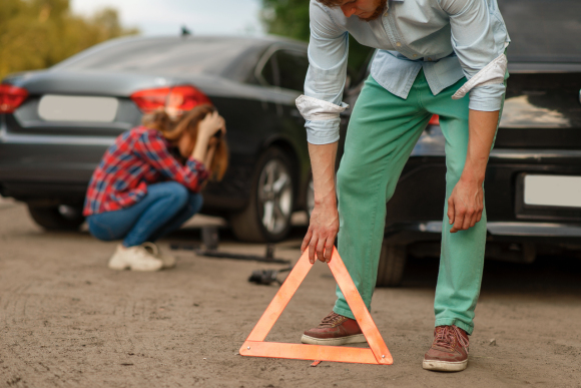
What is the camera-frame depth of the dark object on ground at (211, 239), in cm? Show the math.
Edge pixels: (210, 225), (210, 250)
Physical size parallel to the image plane ≈ 17.3 cm
Size in the image = 250 − 225 = 25 px
Focal length ≈ 720 px
Depth = focal length × physical size / size in the image = 720 × 17.3 / 25 = 498.2 cm
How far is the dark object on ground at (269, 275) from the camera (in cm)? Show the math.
Edge pixels: (251, 274), (291, 269)
Physical size parallel to the image plane ≈ 22.6 cm
Size in the image = √((291 − 251)² + (274 − 269)²) = 40 px
Depth = focal length × physical size / size in the image = 720 × 22.6 / 40 = 406.8 cm
